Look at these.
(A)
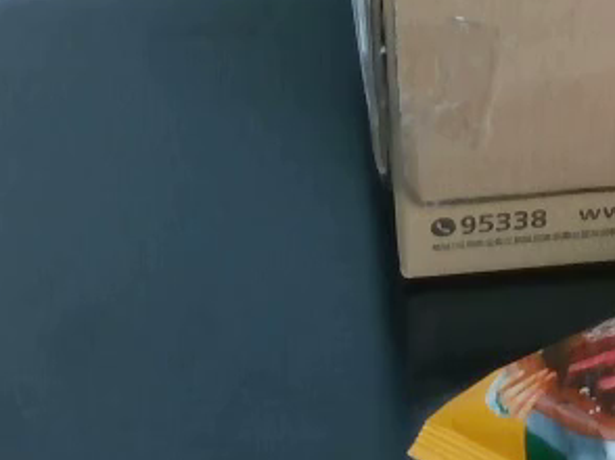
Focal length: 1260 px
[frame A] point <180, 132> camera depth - 53.4 centimetres
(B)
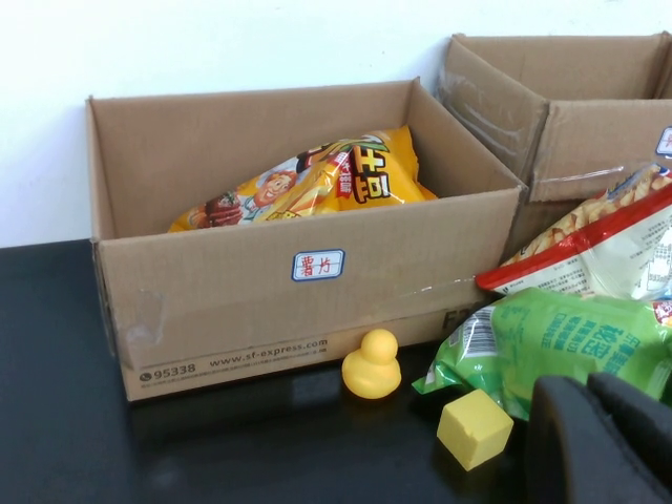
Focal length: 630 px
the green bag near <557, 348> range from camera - 43.3 centimetres
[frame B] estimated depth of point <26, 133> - 56.8 centimetres
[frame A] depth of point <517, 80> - 39.3 centimetres
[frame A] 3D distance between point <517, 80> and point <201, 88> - 20.0 centimetres
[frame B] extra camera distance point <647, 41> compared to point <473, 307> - 14.2 centimetres
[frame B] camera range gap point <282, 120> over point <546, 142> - 11.3 centimetres
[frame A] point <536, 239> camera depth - 44.3 centimetres
